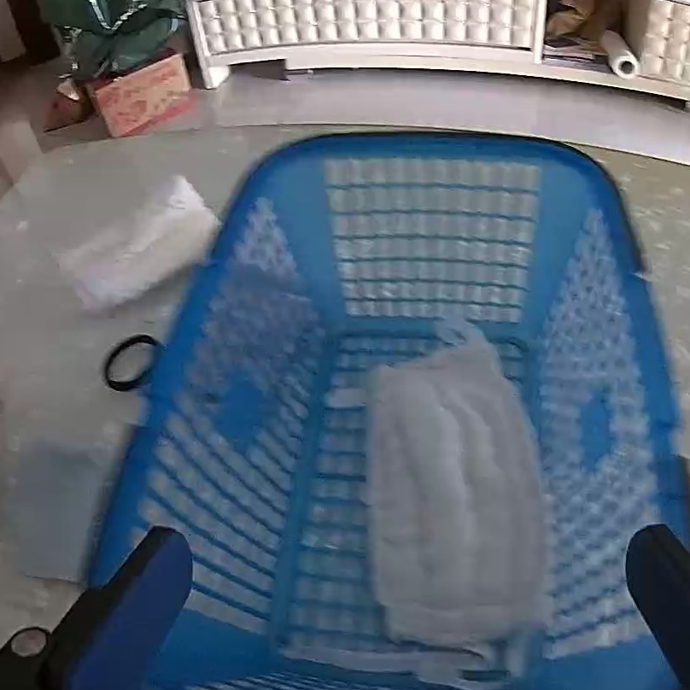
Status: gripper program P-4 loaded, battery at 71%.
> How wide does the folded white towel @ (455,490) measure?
I'd say 10.4 centimeters.
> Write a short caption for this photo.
White cloth item in a plastic basket
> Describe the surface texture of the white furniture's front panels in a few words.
Raised, tufted-looking squares
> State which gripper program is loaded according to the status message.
The loaded gripper program is P-4.
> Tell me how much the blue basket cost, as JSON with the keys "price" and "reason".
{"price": null, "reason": "The photo doesn't show what the basket cost."}
